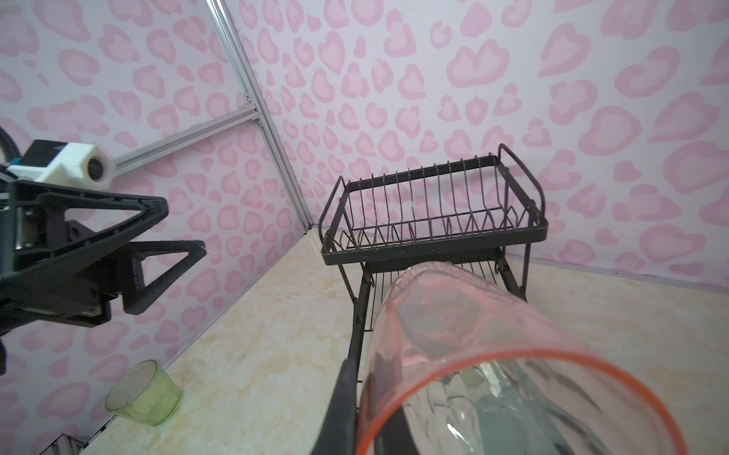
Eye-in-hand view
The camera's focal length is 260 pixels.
If the image were cropped to keep only x < width / 2, would the green cup be cut out?
no
Which image direction, right or left, takes a centred tool toward the green cup?
left
